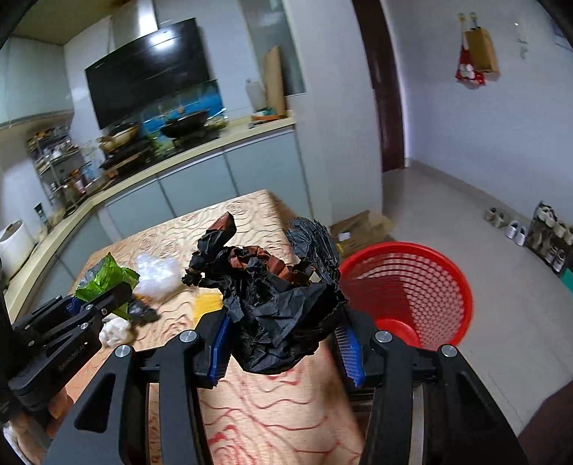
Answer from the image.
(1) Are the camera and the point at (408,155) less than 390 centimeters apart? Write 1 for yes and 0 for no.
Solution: 1
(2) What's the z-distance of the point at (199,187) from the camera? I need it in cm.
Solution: I'd estimate 109 centimeters.
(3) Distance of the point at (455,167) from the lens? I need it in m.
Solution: Roughly 1.57 meters from the viewpoint.
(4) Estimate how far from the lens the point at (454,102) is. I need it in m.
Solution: Around 1.24 meters.
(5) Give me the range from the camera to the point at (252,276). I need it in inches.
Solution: I'd estimate 4 inches.
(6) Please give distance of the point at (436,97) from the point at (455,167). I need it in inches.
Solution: Roughly 25 inches in a straight line.
